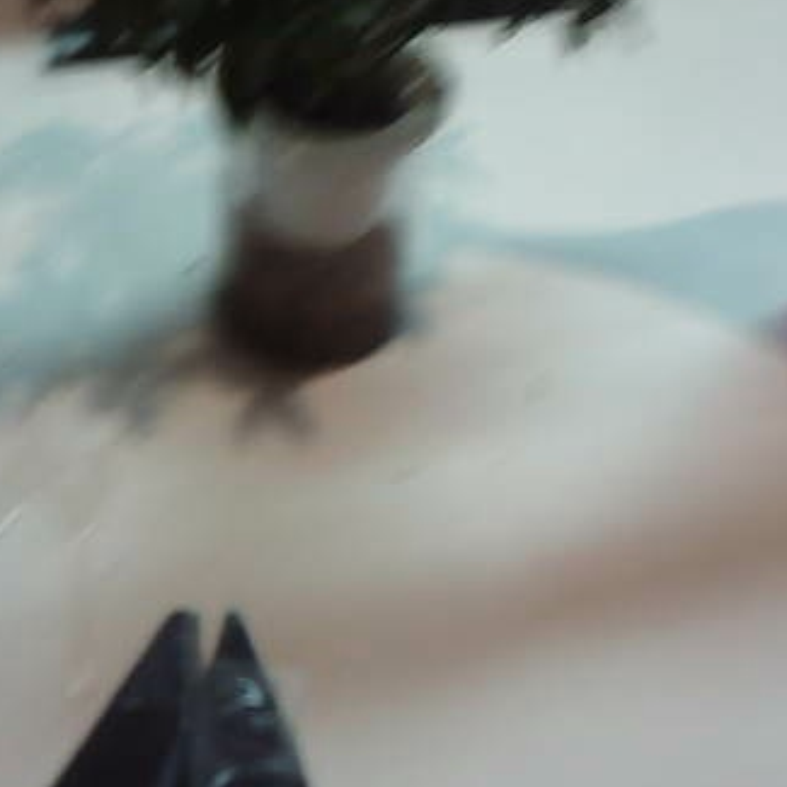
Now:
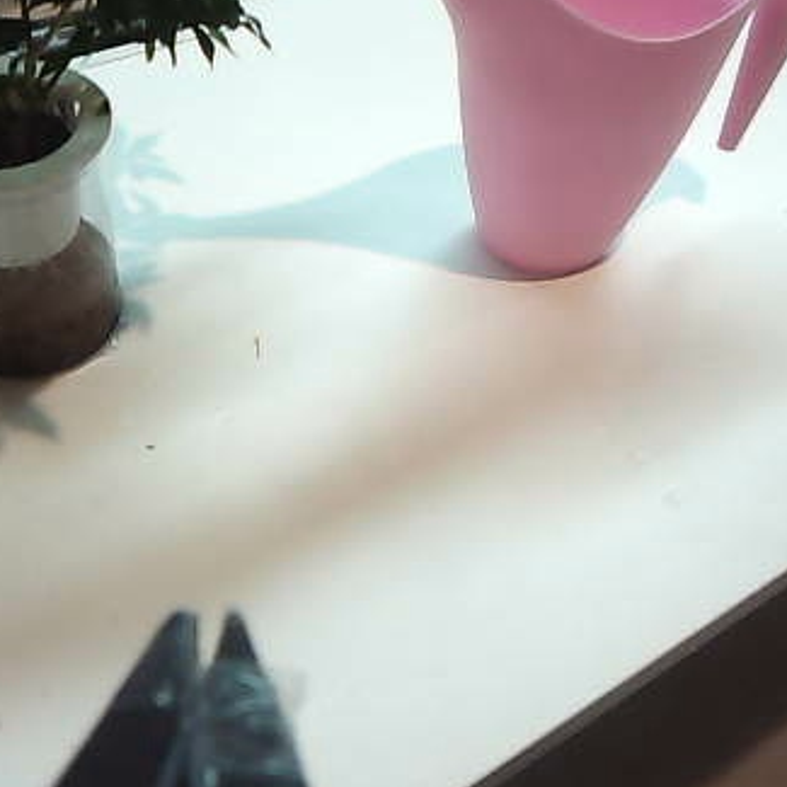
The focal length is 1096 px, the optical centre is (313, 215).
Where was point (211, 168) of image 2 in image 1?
[517, 178]
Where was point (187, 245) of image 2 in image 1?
[482, 256]
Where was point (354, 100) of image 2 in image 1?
[685, 131]
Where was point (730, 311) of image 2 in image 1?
out of view
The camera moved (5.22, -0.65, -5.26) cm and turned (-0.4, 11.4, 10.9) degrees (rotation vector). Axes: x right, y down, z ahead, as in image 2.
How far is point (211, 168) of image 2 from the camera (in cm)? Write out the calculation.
In image 1: (517, 178)
Lens distortion: small
Corrected for the turn = (517, 178) rotated by (0.4, -11.4, -10.9) degrees = (287, 154)
Disparity in x = 287 - 211 = 76 px
Pixels from centre = 287 - 313 = -26 px
Depth = (focal length * move right - pixels from centre * move ahead) / disparity = (1096 * 5.22 - (-26) * (-5.26)) / 76 = (5721.12 - 136.76) / 76 = 5584.36 / 76 = 73.5 cm
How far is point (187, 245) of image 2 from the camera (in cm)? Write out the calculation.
In image 1: (482, 256)
Lens distortion: small
Corrected for the turn = (482, 256) rotated by (0.4, -11.4, -10.9) degrees = (268, 236)
Disparity in x = 268 - 187 = 81 px
Pixels from centre = 268 - 313 = -45 px
Depth = (focal length * move right - pixels from centre * move ahead) / disparity = (1096 * 5.22 - (-45) * (-5.26)) / 81 = (5721.12 - 236.7) / 81 = 5484.42 / 81 = 67.7 cm
